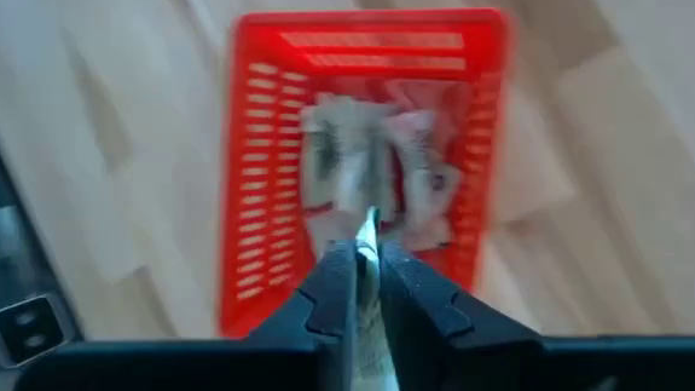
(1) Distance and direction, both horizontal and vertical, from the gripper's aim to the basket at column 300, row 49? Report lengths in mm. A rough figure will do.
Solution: left: 26 and up: 52
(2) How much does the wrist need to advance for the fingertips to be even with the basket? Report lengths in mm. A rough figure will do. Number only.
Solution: 100
